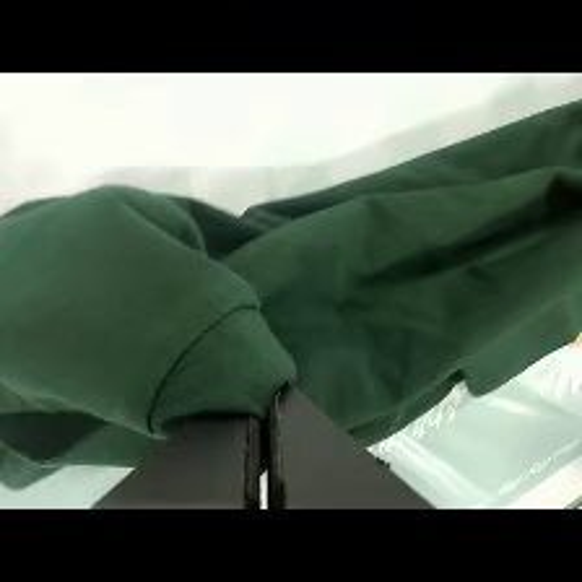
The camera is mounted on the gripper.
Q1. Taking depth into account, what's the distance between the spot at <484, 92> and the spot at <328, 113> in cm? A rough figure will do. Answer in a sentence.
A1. The spot at <484, 92> and the spot at <328, 113> sit about 11 centimetres from each other.

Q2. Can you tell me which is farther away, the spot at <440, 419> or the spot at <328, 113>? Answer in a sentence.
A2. Of the spot at <440, 419> and the spot at <328, 113>, the more distant from the viewpoint is the spot at <440, 419>.

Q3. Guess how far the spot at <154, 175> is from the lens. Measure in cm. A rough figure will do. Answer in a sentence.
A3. Measured from the camera, the spot at <154, 175> is 30 centimetres away.

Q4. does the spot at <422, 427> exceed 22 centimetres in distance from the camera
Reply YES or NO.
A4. YES.

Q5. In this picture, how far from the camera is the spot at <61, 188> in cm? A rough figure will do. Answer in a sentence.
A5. Looking through the camera, the spot at <61, 188> is about 28 centimetres away.

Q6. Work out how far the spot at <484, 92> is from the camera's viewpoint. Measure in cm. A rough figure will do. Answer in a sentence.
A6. The z-distance from the camera to the spot at <484, 92> is 37 centimetres.

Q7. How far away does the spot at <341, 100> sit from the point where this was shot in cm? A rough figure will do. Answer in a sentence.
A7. The spot at <341, 100> sits 33 centimetres from the camera.

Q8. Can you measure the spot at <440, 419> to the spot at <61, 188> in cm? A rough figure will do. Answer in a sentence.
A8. The spot at <440, 419> and the spot at <61, 188> are 29 centimetres apart.

